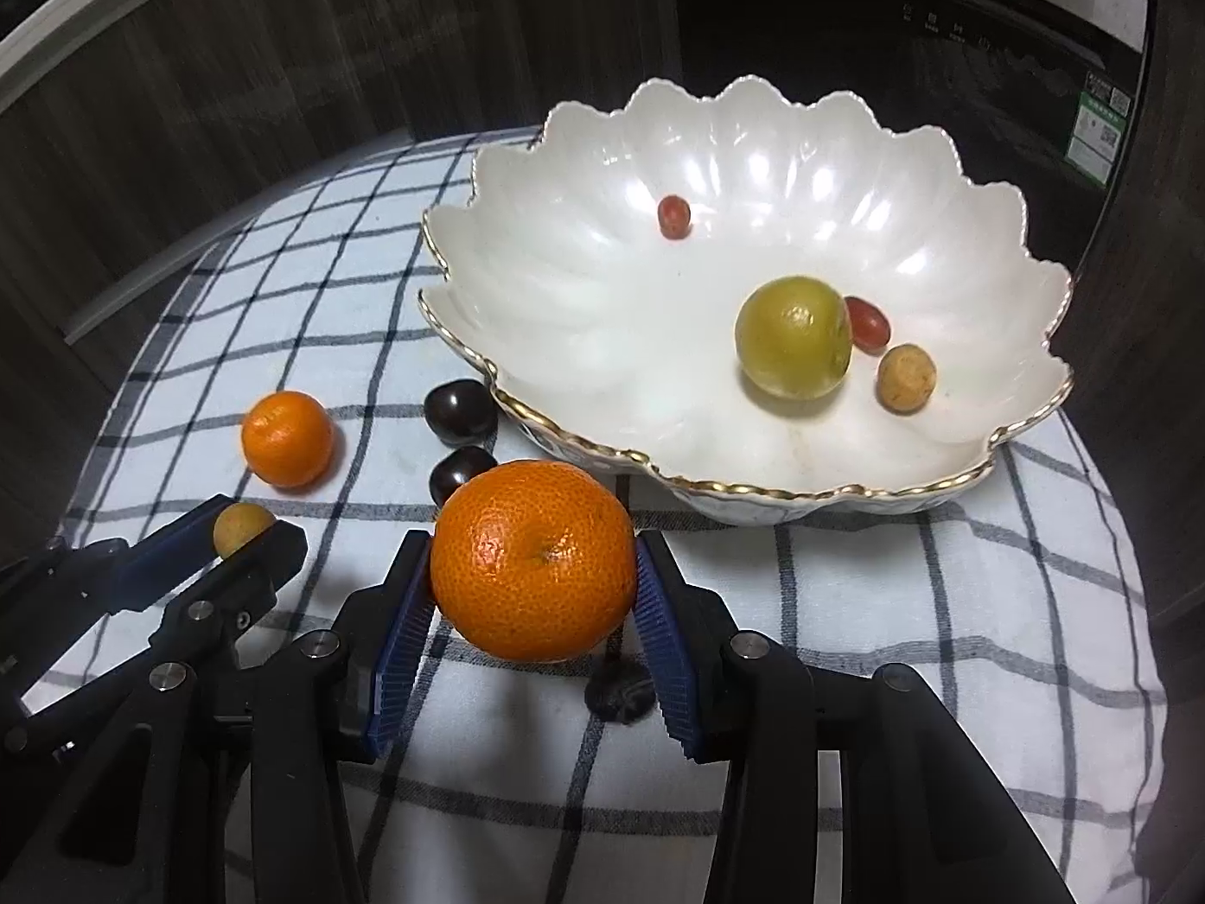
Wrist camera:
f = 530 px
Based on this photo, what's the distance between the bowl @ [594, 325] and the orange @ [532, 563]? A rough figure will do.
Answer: 16 cm
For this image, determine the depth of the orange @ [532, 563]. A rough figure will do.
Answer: 10 cm
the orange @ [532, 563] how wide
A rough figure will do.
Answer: 4 cm
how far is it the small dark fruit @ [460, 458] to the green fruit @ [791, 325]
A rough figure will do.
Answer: 13 cm
